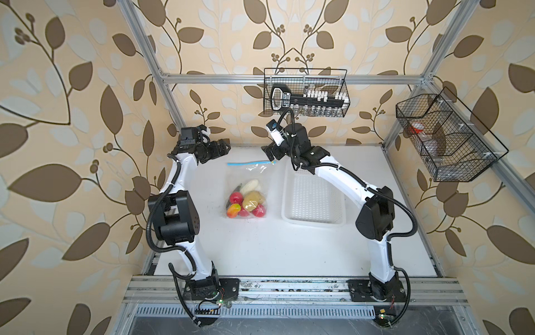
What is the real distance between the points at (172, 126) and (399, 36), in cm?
111.5
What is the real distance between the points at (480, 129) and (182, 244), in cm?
100.4
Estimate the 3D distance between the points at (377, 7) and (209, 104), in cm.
81.7
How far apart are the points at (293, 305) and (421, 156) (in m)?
0.713
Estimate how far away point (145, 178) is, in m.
0.856
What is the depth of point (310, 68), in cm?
91.1
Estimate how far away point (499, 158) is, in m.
0.602
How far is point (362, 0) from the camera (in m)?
0.728
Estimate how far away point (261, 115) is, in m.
1.107
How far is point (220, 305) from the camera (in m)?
0.717
